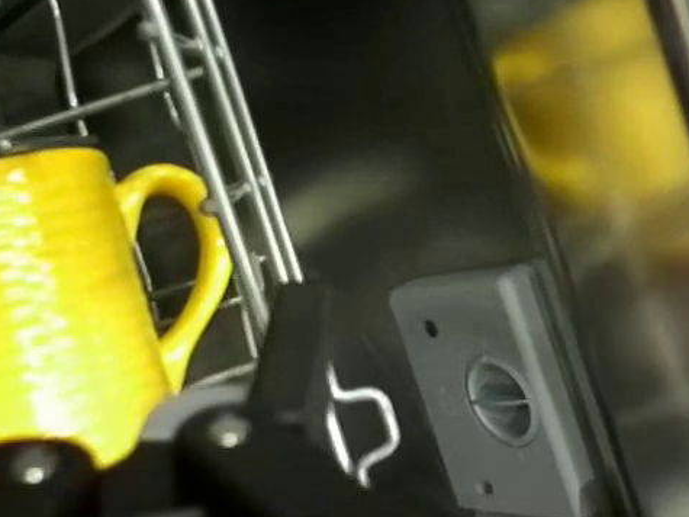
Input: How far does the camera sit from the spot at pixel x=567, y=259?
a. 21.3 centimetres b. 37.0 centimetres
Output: b
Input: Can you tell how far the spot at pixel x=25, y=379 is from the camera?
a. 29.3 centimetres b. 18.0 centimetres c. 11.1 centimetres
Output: a
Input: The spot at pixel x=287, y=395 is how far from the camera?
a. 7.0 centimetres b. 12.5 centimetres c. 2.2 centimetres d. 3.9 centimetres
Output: b
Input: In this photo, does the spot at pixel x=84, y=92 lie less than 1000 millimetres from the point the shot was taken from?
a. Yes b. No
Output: a
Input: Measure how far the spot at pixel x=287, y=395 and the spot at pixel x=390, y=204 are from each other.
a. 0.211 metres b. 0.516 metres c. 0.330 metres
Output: c
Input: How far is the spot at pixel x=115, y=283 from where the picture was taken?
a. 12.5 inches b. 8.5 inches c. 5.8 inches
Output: a
